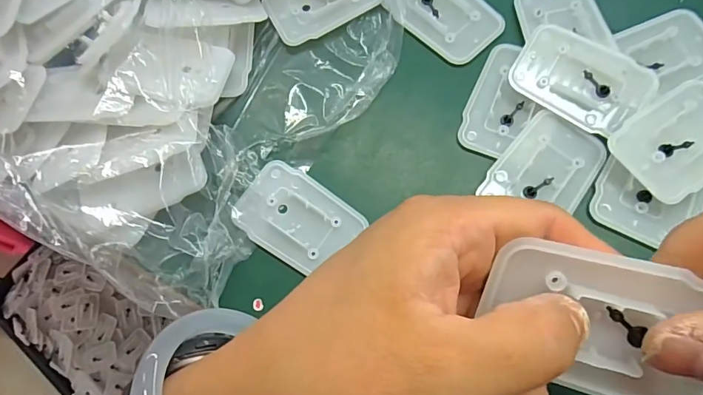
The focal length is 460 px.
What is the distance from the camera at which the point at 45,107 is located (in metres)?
0.240

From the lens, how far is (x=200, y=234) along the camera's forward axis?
0.728ft

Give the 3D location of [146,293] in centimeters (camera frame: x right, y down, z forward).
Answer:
(-10.4, 4.8, 22.5)

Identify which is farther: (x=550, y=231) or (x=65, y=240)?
(x=65, y=240)

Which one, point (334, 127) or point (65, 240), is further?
point (334, 127)

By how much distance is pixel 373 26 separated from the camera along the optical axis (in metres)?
0.277

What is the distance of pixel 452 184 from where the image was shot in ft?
0.816

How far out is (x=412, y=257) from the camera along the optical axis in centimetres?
12.3

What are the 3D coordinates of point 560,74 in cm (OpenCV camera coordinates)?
(11.0, -6.5, 24.9)

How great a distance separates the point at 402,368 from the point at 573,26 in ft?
0.765

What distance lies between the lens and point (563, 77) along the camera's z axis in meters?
0.249

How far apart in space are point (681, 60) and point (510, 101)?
0.093 m

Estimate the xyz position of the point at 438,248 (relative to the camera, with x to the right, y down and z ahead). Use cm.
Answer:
(2.3, 1.4, 12.6)

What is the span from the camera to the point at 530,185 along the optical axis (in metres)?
0.240

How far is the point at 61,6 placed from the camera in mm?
251

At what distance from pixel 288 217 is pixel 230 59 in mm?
96

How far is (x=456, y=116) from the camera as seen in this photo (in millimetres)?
258

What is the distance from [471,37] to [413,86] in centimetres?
4.6

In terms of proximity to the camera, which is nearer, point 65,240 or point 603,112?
point 65,240

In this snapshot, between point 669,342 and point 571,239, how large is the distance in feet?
0.114

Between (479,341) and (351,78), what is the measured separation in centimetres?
18.9

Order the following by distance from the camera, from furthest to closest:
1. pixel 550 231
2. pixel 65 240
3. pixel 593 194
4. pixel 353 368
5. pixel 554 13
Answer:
pixel 554 13 → pixel 593 194 → pixel 65 240 → pixel 550 231 → pixel 353 368

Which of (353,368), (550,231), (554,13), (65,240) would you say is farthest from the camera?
(554,13)
